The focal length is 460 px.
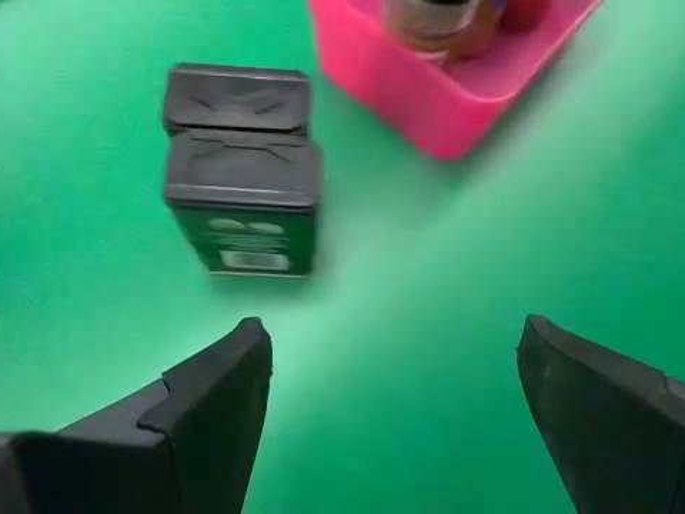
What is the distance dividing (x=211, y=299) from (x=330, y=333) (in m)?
0.064

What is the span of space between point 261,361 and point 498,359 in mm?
181

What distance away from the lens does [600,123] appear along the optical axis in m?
0.300

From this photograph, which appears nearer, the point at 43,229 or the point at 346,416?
the point at 346,416

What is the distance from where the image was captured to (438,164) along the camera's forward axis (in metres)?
0.279

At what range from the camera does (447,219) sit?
26.7 centimetres

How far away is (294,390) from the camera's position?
0.228m

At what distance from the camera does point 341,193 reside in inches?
10.50

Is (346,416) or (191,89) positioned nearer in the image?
(191,89)

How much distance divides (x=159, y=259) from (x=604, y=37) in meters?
0.336

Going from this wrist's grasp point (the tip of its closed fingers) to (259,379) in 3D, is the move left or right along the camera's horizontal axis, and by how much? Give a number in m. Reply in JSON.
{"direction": "left", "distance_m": 0.029}

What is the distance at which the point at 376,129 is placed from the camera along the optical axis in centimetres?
28.3

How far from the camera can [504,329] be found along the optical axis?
0.247 meters

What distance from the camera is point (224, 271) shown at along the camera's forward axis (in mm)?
239

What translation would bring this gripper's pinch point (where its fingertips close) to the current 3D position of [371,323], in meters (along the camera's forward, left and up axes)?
(0.134, -0.003, -0.015)

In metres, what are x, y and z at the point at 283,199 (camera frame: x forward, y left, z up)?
(0.170, 0.022, 0.021)

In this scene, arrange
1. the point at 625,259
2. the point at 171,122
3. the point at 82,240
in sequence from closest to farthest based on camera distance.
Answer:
the point at 171,122 → the point at 82,240 → the point at 625,259

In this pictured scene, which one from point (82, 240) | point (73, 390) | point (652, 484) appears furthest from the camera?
point (82, 240)

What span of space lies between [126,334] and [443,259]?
0.171 meters

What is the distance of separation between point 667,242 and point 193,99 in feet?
0.905

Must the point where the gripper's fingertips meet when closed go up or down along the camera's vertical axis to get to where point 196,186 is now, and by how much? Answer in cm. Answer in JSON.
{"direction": "up", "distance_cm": 4.6}

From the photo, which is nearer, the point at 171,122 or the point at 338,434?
the point at 171,122

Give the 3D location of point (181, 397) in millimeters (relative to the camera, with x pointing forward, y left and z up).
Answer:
(67, 23, -20)

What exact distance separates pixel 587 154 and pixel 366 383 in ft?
0.662

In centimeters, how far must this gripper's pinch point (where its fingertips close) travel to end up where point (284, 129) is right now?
10.5

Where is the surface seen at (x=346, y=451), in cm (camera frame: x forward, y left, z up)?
(22.0, -0.2, -9.3)

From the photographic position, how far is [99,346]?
0.749ft
